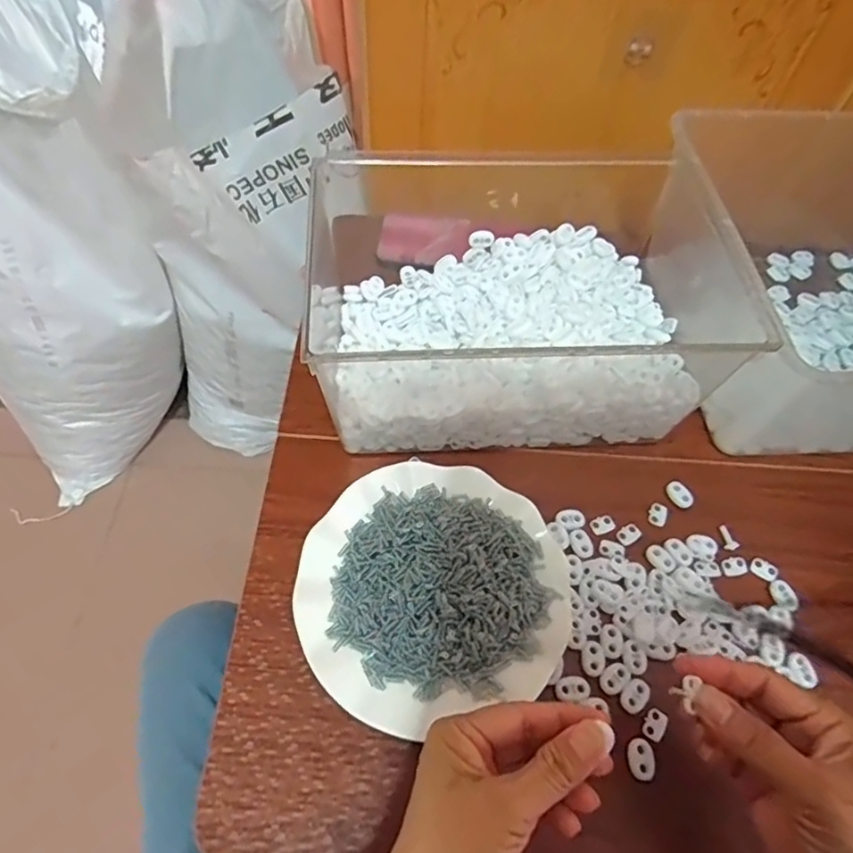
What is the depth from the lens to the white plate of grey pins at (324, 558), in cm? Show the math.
Edges: (419, 460), (419, 742)
True size across the line of sight ≈ 20.0 cm
Apparent size = 742 - 460 = 282 px
Focal length ≈ 580 px
Depth = focal length · true size / apparent size = 580 · 20.0 / 282 = 41.1 cm
